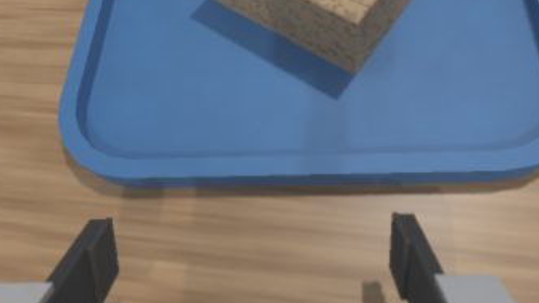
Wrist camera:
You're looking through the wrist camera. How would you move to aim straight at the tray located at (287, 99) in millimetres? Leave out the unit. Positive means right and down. 12, -24
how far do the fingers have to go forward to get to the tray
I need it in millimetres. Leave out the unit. 72
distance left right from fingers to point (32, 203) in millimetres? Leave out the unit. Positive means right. -98
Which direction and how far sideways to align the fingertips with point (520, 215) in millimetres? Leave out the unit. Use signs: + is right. 99
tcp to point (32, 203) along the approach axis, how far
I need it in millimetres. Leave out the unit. 53
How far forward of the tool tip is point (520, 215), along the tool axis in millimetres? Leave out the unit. 28
